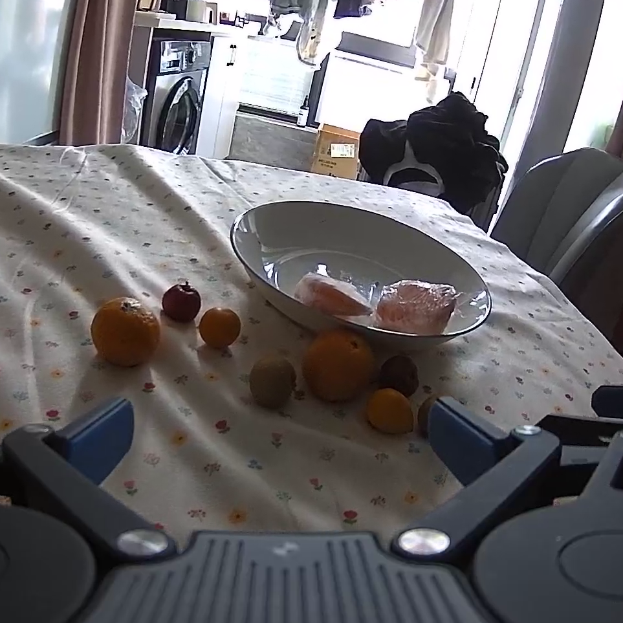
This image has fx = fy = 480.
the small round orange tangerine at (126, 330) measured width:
3.9 centimeters
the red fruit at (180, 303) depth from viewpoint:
30.2 centimeters
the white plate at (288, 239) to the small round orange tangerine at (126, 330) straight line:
19.6 centimeters
